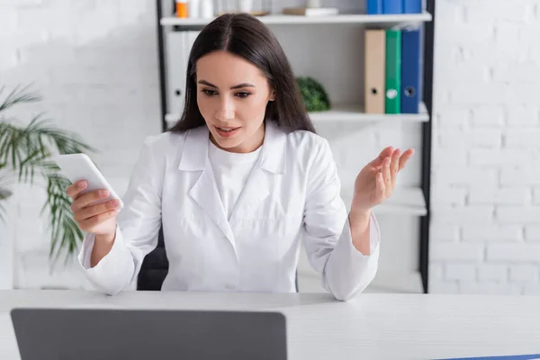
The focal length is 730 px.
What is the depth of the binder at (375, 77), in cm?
240.4
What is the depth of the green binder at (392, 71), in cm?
239.5
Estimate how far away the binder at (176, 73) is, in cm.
244.7
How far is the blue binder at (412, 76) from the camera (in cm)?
238.7
